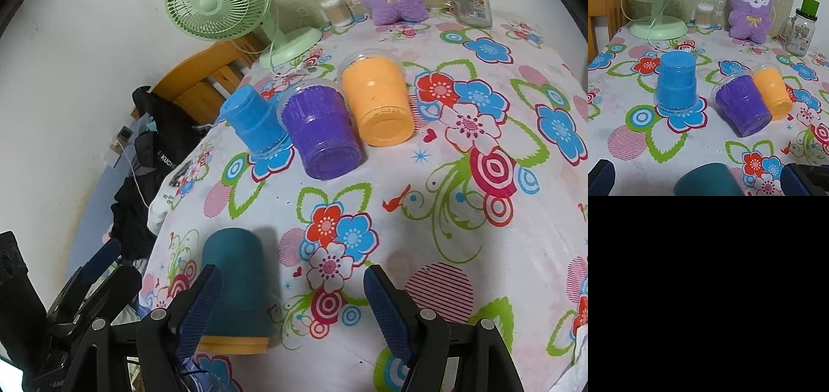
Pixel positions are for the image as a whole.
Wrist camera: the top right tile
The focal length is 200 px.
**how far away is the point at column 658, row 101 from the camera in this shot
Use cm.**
From where the picture was taken, the point at column 658, row 101 is about 32.0 centimetres away.

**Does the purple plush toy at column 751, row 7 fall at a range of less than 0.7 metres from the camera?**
Yes.

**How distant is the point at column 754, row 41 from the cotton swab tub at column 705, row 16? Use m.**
The Euclidean distance from the cotton swab tub at column 705, row 16 to the point at column 754, row 41 measures 0.175 metres.

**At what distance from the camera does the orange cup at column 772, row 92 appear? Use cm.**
Relative to the camera, the orange cup at column 772, row 92 sits at a depth of 31.3 centimetres.

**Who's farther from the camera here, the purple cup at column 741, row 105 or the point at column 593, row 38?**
Of the purple cup at column 741, row 105 and the point at column 593, row 38, the more remote from the camera is the point at column 593, row 38.

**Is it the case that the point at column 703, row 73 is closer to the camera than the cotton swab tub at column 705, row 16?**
Yes.

